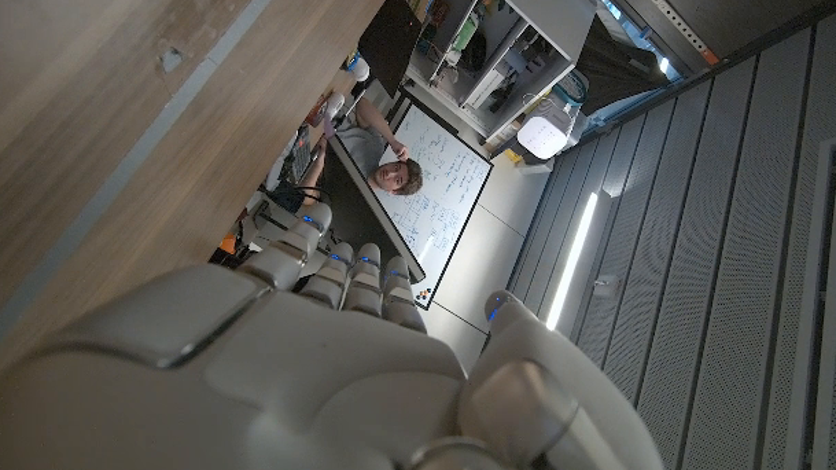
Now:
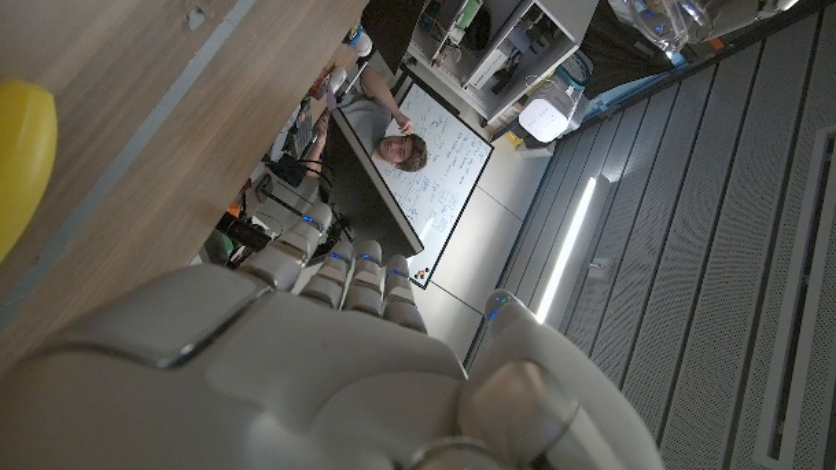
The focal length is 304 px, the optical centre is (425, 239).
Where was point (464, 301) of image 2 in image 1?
[467, 321]
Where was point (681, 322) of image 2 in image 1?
[694, 341]
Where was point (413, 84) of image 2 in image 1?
[412, 105]
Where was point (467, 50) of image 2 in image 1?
[464, 70]
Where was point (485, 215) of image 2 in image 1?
[486, 232]
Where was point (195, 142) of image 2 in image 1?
[177, 185]
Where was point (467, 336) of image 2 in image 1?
[472, 354]
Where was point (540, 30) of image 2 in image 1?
[535, 51]
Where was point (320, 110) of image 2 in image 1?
[317, 136]
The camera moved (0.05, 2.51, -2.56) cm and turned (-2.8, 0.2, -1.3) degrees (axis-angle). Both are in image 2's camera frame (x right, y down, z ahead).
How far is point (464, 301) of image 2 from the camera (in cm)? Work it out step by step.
In image 1: (467, 321)
Lens distortion: small
Corrected for the turn = (467, 321) rotated by (2.8, -0.2, 1.3) degrees = (464, 306)
Shift in y = 306 - 301 = 5 px, too small to triangulate
Estimated depth ~ 255.4 cm
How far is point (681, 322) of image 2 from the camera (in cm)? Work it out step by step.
In image 1: (694, 341)
Lens distortion: small
Corrected for the turn = (694, 341) rotated by (2.8, -0.2, 1.3) degrees = (686, 330)
Shift in y = 330 - 322 = 8 px, too small to triangulate
Estimated depth ~ 130.5 cm
